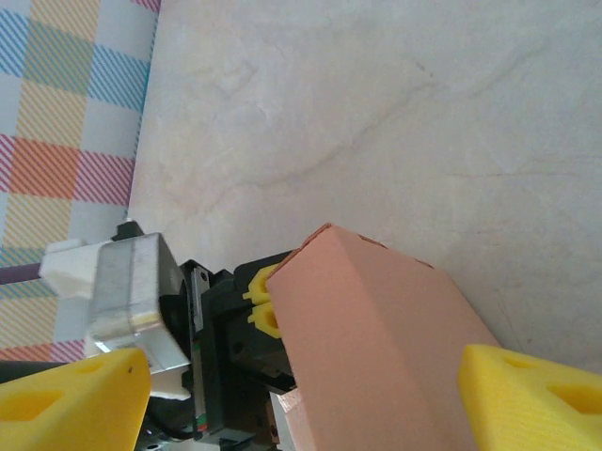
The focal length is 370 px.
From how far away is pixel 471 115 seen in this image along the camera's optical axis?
0.21 metres

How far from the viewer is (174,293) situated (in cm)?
14.5

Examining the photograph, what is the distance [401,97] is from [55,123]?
579mm

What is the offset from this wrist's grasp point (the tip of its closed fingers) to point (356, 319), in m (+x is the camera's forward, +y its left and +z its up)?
(0.028, -0.018, 0.005)

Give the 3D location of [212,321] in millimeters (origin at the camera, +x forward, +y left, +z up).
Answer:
(180, 41, -46)

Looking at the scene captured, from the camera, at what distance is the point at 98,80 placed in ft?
2.02

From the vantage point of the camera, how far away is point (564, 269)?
0.17 metres

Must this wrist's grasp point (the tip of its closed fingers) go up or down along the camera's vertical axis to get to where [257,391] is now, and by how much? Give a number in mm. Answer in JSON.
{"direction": "down", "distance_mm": 45}

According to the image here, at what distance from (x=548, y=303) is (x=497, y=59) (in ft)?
0.42

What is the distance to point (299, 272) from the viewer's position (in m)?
0.15

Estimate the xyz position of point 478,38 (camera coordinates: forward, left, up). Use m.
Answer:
(0.206, -0.102, 0.106)

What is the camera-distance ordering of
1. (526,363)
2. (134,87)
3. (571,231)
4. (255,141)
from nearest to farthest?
(526,363) < (571,231) < (255,141) < (134,87)

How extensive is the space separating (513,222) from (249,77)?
0.29 meters

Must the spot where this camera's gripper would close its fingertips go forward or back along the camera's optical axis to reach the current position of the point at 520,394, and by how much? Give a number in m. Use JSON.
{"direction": "back", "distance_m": 0.024}

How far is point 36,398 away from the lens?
72 millimetres

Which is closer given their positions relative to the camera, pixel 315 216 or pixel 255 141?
pixel 315 216

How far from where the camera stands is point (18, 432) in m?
0.06

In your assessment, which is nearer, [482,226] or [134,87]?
[482,226]

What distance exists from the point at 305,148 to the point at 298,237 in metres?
0.07

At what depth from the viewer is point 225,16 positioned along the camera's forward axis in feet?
1.41

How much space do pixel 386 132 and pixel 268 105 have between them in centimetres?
14.4

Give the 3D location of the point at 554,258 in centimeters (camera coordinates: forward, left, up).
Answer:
(17.1, -12.1, -1.5)

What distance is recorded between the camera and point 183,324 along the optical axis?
0.15 meters

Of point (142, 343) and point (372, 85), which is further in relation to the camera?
point (372, 85)

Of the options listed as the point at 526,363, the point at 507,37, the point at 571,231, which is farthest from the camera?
the point at 507,37

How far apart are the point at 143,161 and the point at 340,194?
17.07 inches

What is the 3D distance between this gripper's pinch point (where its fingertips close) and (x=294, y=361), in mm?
40
